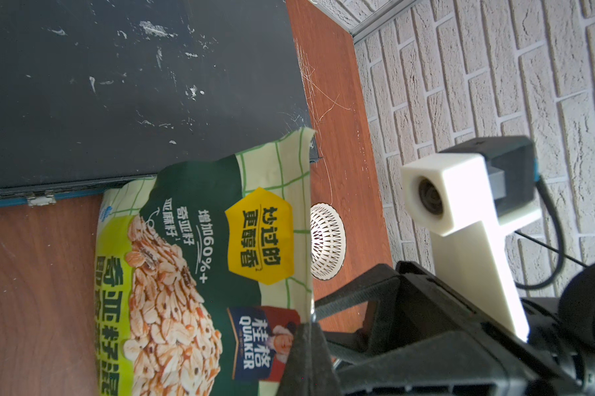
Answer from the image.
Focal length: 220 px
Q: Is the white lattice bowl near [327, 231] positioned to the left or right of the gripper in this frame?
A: right
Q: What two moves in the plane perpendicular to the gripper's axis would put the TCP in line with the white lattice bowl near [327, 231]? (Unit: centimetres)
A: right by 3.0 centimetres / down by 13.2 centimetres
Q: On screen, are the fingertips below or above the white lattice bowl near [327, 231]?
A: below
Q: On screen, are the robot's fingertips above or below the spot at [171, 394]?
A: above
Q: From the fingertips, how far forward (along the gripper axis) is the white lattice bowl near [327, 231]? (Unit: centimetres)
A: 26.9 centimetres
